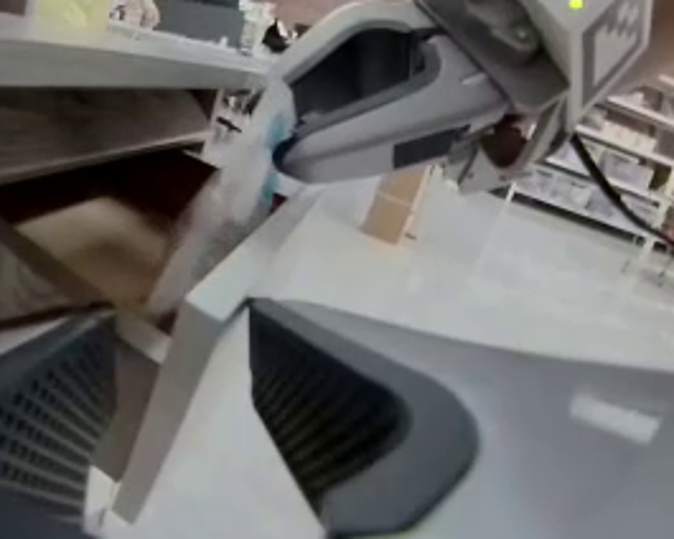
Point to the drawer, then give the depth in mm. (87, 250), 192 millimeters
